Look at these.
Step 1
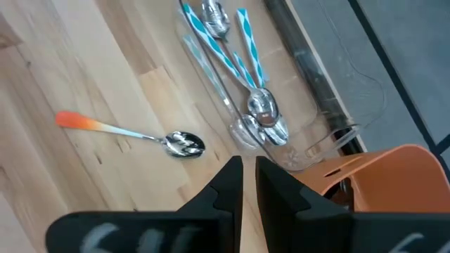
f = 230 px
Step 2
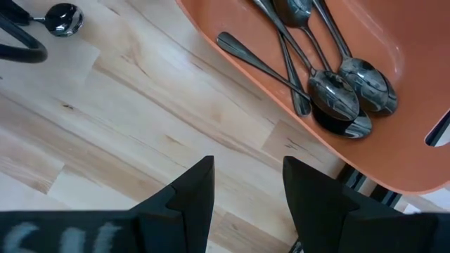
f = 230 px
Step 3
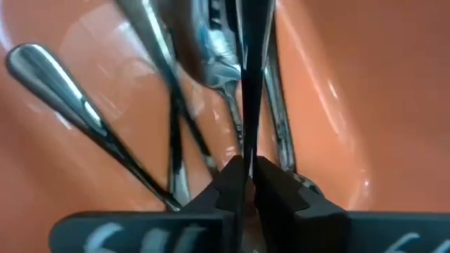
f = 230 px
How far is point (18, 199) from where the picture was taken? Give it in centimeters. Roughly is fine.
11 centimeters
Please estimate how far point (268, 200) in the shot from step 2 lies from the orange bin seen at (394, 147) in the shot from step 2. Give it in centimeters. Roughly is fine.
15 centimeters
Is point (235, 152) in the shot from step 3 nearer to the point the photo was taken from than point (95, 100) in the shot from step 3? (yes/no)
no
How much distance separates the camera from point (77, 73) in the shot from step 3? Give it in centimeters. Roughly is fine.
11 centimeters
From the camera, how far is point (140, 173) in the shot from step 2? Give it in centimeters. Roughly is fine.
27 centimeters
